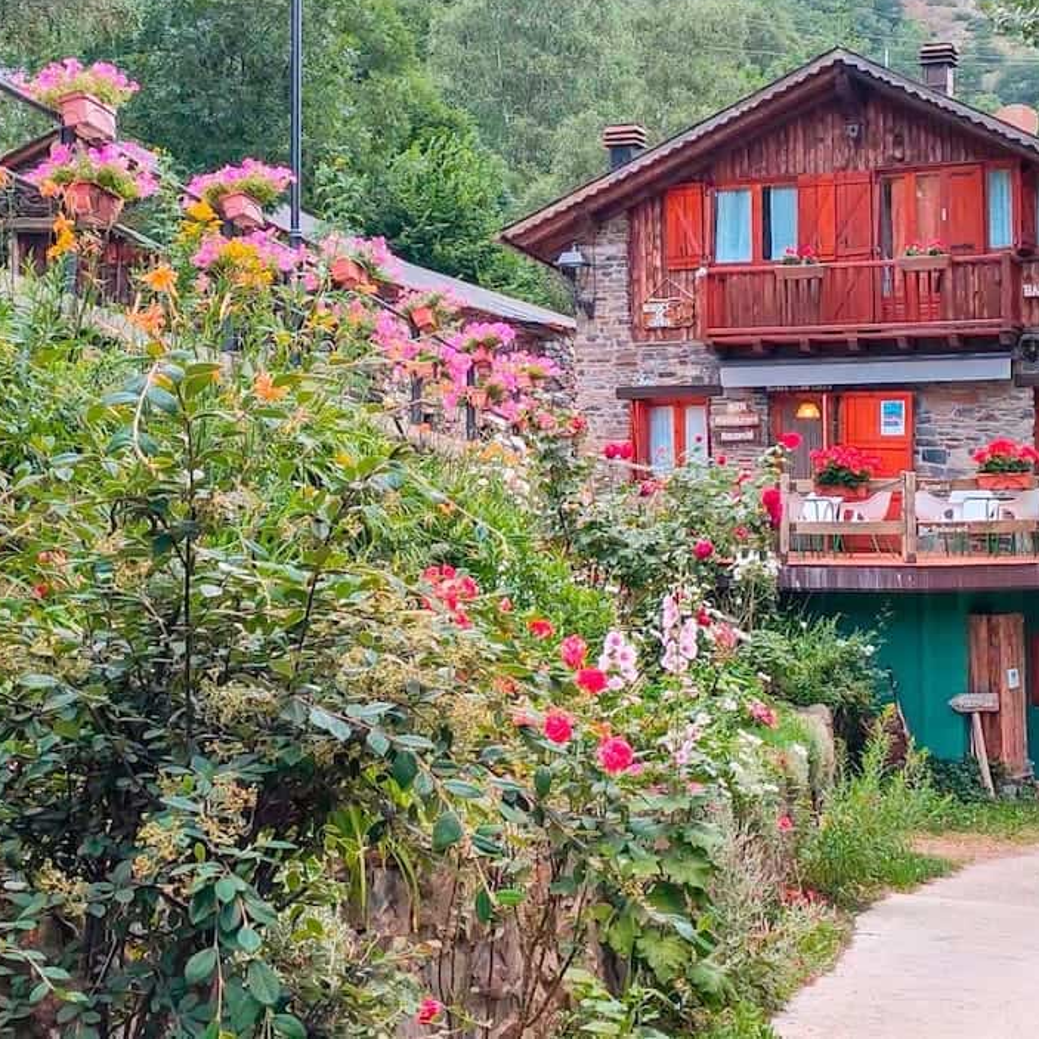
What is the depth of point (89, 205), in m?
6.06
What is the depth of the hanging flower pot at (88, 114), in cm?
710.5
